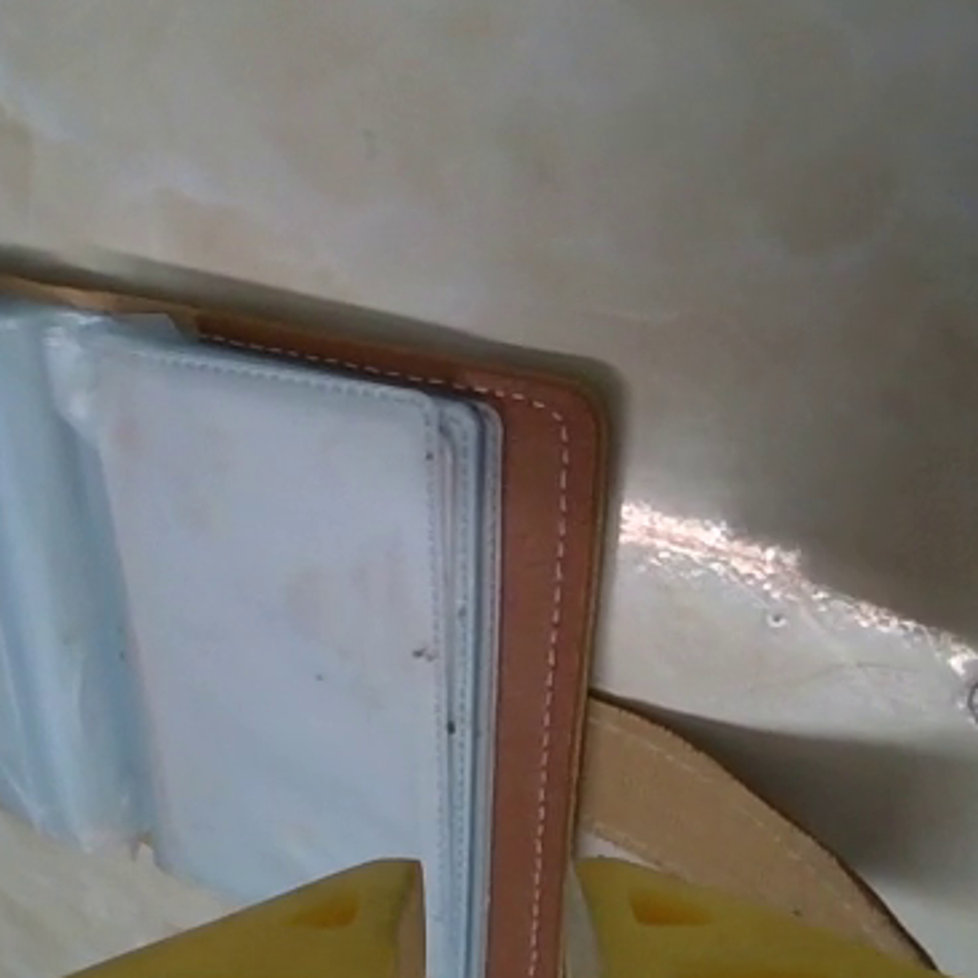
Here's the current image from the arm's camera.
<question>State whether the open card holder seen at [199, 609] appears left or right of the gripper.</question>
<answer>Left.</answer>
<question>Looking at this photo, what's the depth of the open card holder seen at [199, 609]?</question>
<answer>14.8 centimeters.</answer>
